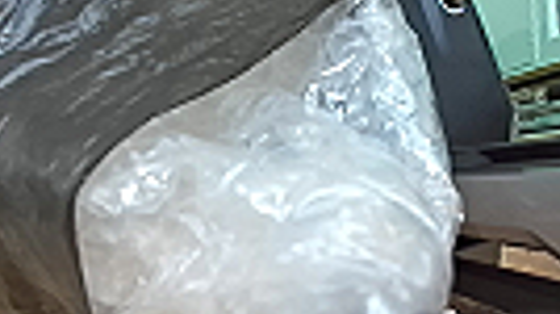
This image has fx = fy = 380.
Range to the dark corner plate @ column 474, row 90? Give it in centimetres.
about 57.1 cm
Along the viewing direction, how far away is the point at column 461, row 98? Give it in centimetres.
about 55.8 cm
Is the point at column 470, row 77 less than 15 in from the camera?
no
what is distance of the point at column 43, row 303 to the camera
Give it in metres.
about 0.225 m
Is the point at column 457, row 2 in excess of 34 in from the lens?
no
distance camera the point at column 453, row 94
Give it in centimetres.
about 55.5 cm
